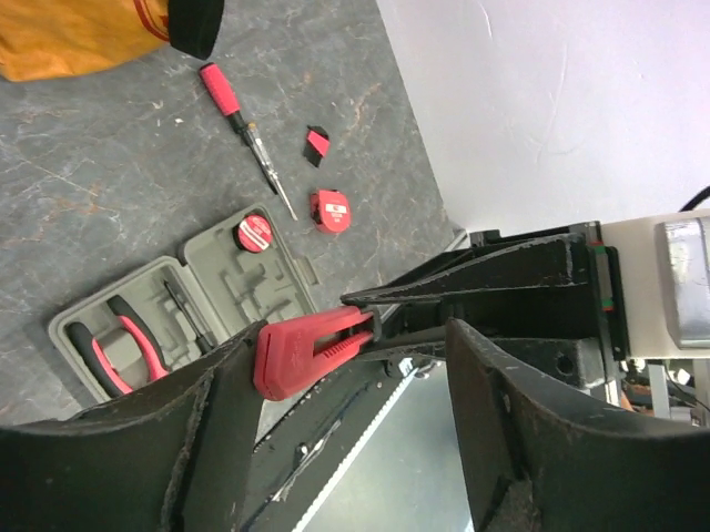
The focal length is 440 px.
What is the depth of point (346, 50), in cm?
69.8
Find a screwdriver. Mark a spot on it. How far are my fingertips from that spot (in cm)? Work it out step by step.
Where the fingertips would meet: pixel (355, 324), depth ≈ 14.9 cm
Screwdriver: pixel (220, 91), depth ≈ 48.0 cm
Ahead = object depth - fingertip depth = 48.0 - 14.9 = 33.1 cm
Right of the fingertips ≈ -15.5 cm
Down from the fingertips ≈ -21.5 cm
Straight-line distance = sqrt(ahead^2 + right^2 + down^2) = sqrt(33.1^2 + (-15.5)^2 + (-21.5)^2) = 42.4 cm
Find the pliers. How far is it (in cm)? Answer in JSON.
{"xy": [80, 335], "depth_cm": 34.4}
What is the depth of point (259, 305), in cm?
49.1
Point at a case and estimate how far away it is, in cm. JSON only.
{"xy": [230, 287], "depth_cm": 47.0}
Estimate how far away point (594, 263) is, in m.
0.180
